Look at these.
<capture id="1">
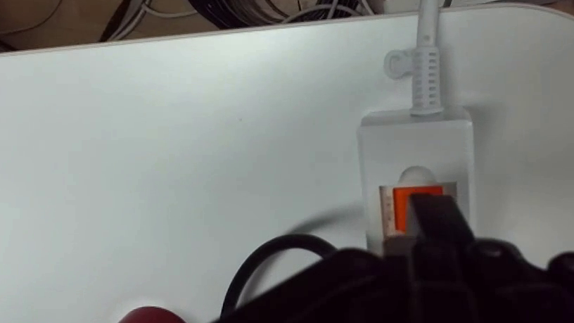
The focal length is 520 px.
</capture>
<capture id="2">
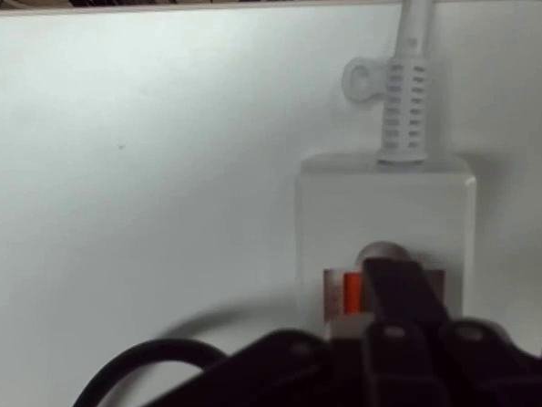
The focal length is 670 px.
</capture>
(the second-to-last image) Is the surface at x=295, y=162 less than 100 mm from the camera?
no
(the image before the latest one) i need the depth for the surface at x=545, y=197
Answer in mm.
240 mm
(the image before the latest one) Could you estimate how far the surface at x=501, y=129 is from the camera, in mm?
237 mm
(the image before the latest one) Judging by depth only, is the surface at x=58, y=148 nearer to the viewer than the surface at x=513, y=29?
no
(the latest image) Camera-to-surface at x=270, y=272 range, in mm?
228 mm
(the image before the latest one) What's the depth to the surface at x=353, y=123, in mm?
254 mm
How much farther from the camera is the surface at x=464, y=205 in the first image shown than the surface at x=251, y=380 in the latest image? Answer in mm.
106 mm
